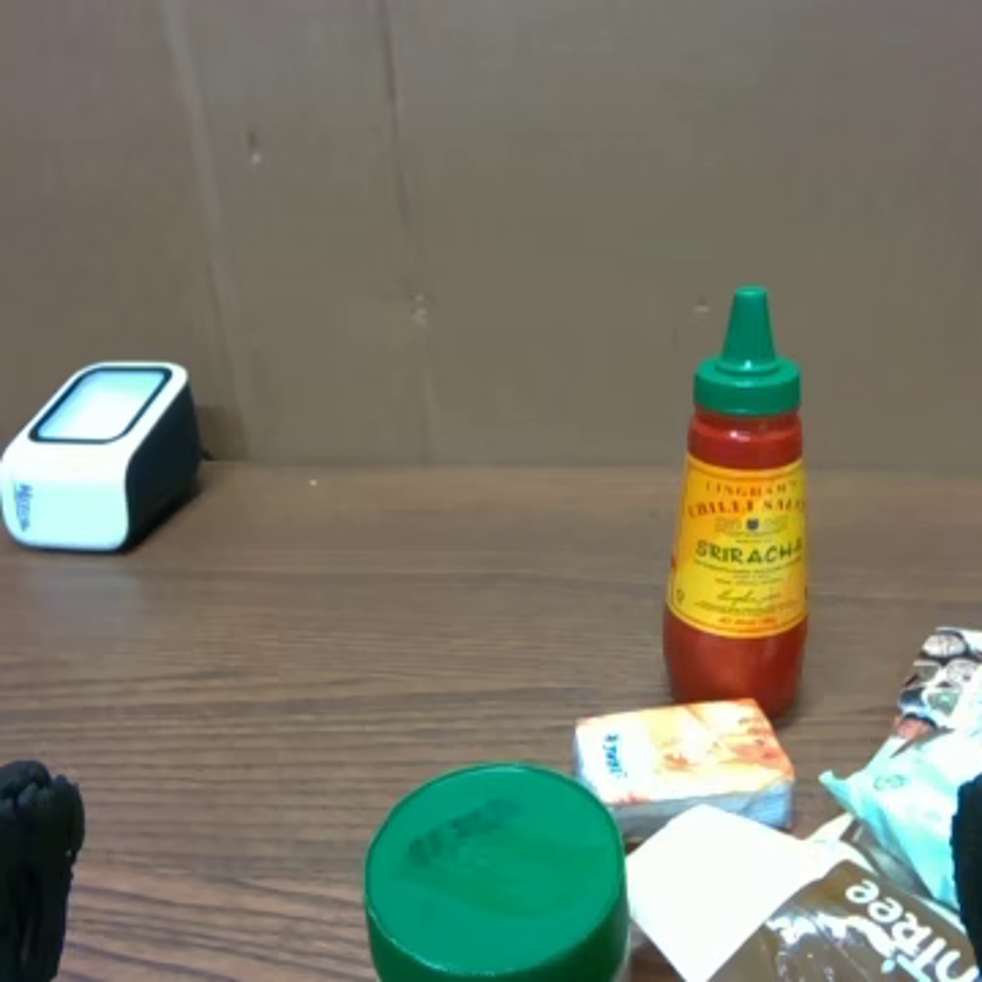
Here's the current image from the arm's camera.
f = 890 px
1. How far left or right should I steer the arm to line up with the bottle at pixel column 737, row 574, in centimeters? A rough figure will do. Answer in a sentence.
I need to move sideways to line up with the bottle at pixel column 737, row 574, and the move is 8 centimeters to the right.
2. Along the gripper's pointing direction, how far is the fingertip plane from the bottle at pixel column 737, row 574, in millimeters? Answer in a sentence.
Looking down the gripper's axis, the fingertips are behind the bottle at pixel column 737, row 574 by 237 millimeters.
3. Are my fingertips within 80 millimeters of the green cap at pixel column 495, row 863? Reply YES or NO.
NO
